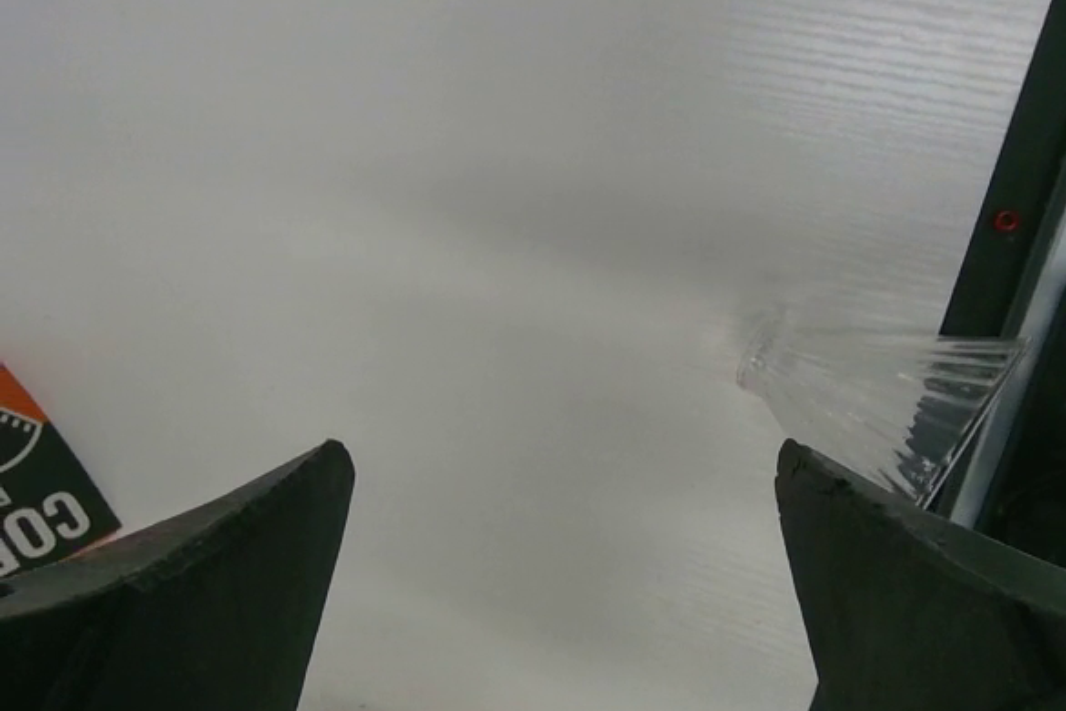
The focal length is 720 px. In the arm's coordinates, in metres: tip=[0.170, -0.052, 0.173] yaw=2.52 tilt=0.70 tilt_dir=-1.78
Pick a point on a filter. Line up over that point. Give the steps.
Filter: pixel (892, 402)
Where the gripper would land: (693, 322)
Error right in the image ≈ 0.081 m
Error up in the image ≈ -0.028 m
Image right, in the arm's axes = (cos(yaw), sin(yaw)) = (cos(2.52), sin(2.52)) = (-0.813, 0.582)
Image up, in the arm's axes = (-sin(yaw), cos(yaw)) = (-0.582, -0.813)
Move = error right × image right + error up × image up = 0.081 × (-0.813, 0.582) + (-0.028) × (-0.582, -0.813) = (-0.050, 0.070) m
Target = tip + move = (0.170, -0.052) + (-0.050, 0.070) = (0.120, 0.018) m
Distance to move = √((-0.050)² + 0.070²) = 0.086 m
Lined up before the move (within 0.02 m)? 0.086 ≥ 0.02, so no
